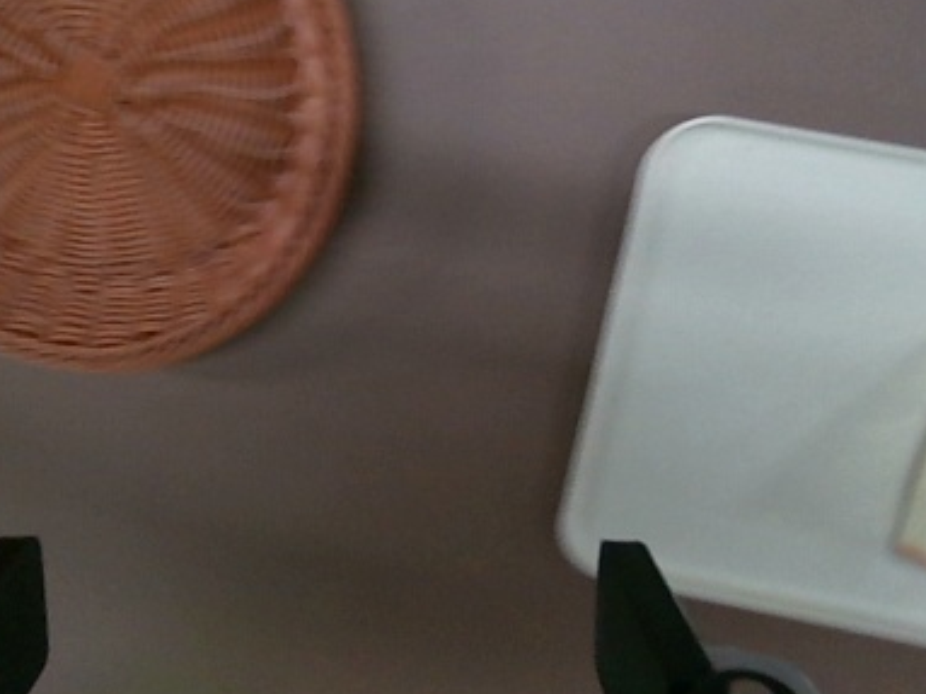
<question>how much do i slide the jaws over and up or down so they're lined up on the basket near (78, 56)</question>
<answer>left: 15.4 cm, up: 9.7 cm</answer>
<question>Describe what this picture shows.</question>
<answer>A round reddish-brown woven basket and a white tray with rounded corners sit on a brownish-grey surface, with dark gripper fingers at the bottom edge and part of a pale object on the tray at the right.</answer>
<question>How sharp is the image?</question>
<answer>Somewhat blurry and soft.</answer>
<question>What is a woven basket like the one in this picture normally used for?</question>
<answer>It is normally used for holding or serving things such as bread or fruit.</answer>
